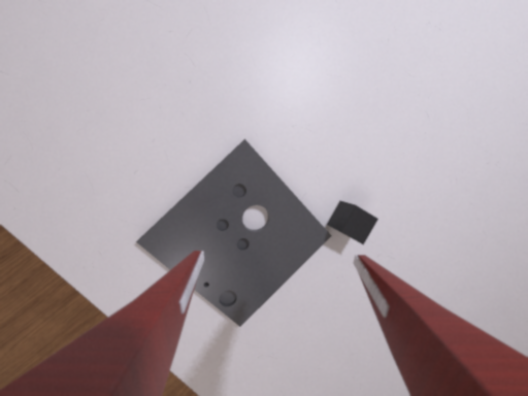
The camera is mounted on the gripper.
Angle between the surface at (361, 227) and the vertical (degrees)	90
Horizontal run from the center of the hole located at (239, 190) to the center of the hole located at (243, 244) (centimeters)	5.4
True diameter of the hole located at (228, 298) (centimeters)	1.8
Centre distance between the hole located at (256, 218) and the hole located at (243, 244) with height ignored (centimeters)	2.9
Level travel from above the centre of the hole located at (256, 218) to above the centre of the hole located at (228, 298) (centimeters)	8.8
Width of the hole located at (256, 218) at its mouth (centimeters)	2.7
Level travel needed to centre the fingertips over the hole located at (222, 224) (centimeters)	3.0
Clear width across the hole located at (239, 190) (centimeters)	1.3
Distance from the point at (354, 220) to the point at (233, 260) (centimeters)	12.7
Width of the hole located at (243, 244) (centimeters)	1.3
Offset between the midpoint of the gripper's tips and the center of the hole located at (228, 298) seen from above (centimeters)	9.2
